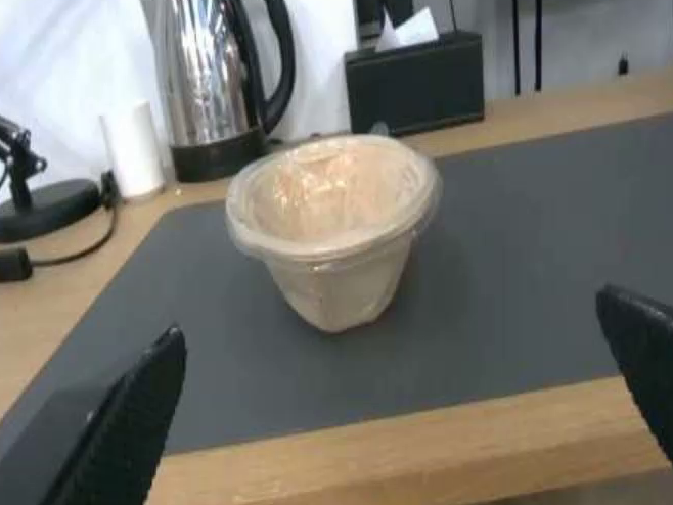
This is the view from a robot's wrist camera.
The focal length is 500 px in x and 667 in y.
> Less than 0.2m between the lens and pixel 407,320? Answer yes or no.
no
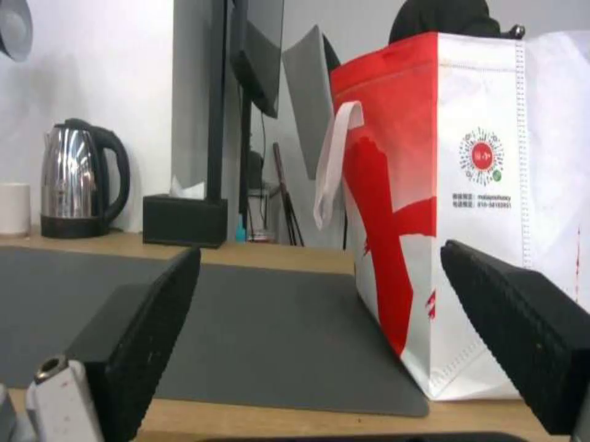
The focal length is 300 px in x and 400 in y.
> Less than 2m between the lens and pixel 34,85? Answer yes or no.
yes
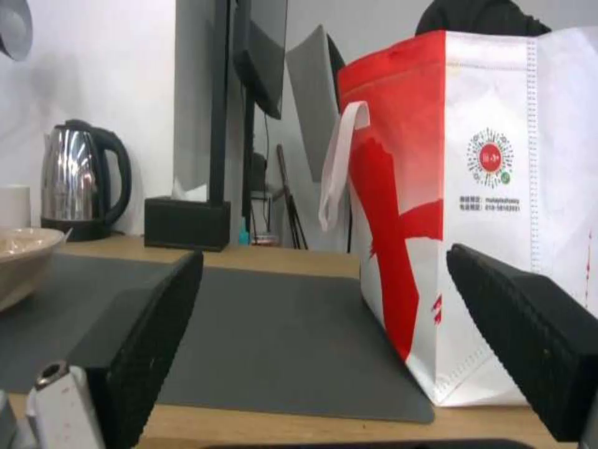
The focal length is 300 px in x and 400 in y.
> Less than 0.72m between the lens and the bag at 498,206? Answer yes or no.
yes
